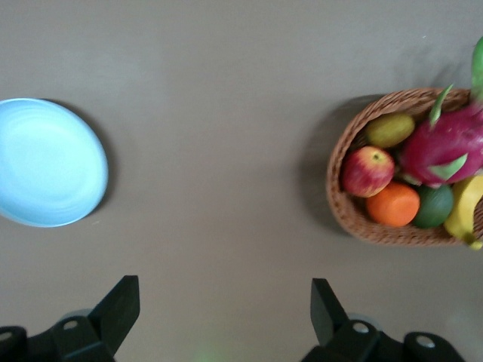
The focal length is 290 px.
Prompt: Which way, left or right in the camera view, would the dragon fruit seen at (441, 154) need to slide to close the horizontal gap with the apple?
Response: left

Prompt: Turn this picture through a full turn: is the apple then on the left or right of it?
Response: right

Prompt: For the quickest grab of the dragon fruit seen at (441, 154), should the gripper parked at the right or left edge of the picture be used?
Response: right

